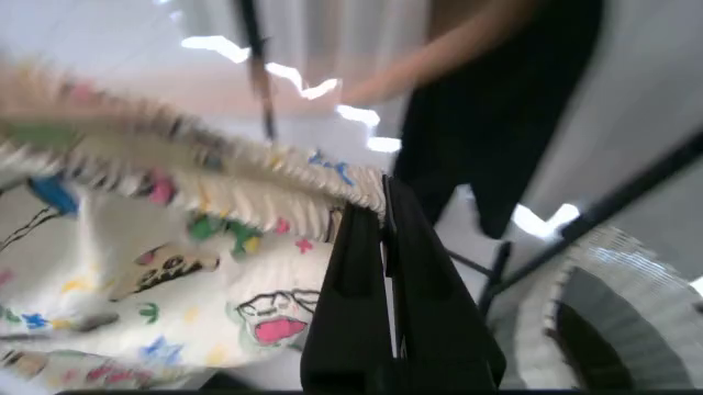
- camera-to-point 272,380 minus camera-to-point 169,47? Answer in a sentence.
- My estimate is -75.2 cm.
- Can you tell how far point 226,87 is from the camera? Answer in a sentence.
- Its depth is about 139.8 cm.
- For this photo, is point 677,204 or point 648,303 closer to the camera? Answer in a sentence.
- Point 648,303 is closer.
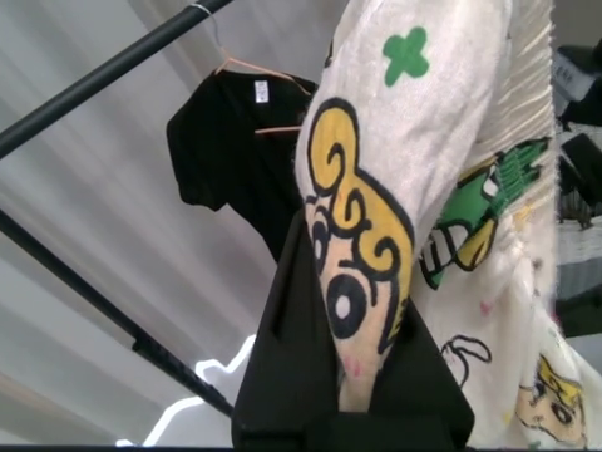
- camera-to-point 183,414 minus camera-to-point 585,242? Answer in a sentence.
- My estimate is 51.4 cm.
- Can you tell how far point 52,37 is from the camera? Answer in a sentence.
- Its depth is about 87.6 cm.
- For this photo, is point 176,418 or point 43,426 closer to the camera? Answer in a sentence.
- Point 43,426 is closer.
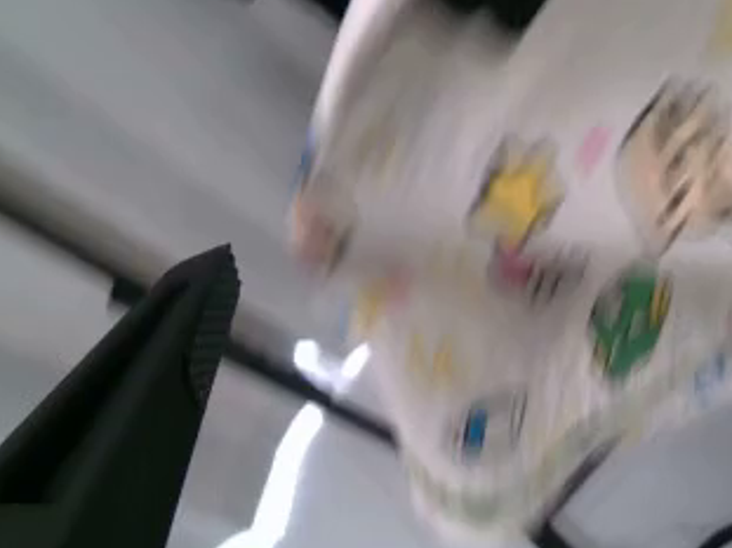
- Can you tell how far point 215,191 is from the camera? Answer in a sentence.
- Its depth is about 108.5 cm.
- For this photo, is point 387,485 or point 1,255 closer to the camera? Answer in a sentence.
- Point 1,255 is closer.
